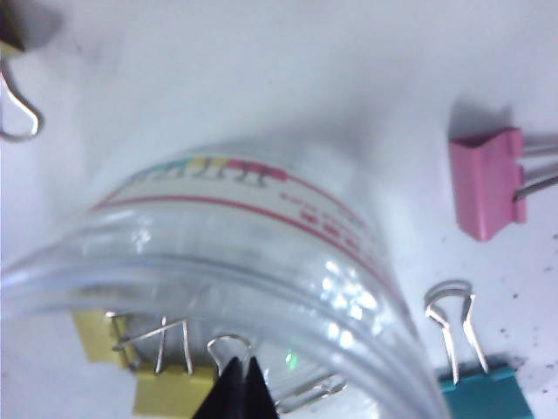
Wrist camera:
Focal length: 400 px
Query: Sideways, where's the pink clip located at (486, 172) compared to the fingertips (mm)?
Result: Right: 58 millimetres
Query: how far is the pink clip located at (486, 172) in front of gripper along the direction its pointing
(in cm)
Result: 2.6 centimetres
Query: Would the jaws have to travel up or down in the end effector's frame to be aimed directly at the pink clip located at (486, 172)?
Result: Up
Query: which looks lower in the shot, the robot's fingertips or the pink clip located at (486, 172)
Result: The robot's fingertips
